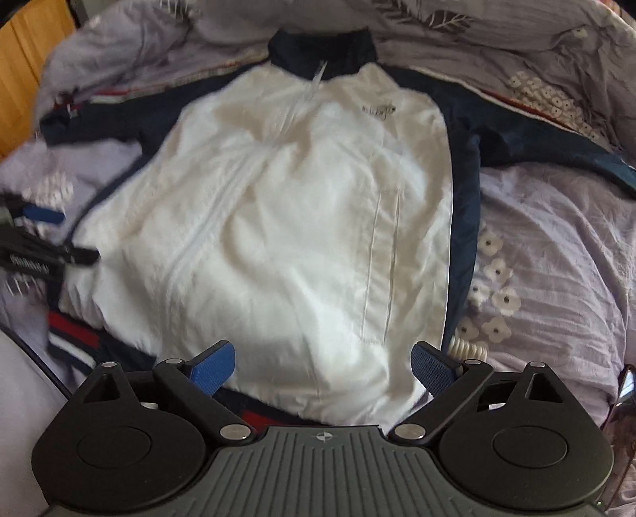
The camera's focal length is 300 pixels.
(1) the depth at the spot at pixel column 569, row 236 (centimeters)? Digits only.
Solution: 21.1
(2) Checking: how far is the spot at pixel column 410, row 449 from my camera right now (centimeters)? Digits only.
Solution: 5.1
(3) Say whether the spot at pixel column 184, row 200 is located less than 43 cm from the camera that shot this. Write 1 for yes and 0 for no.
Solution: 1
(4) Depth to the spot at pixel column 132, row 241, please. Report lengths in centimeters. Digits only.
Solution: 20.1
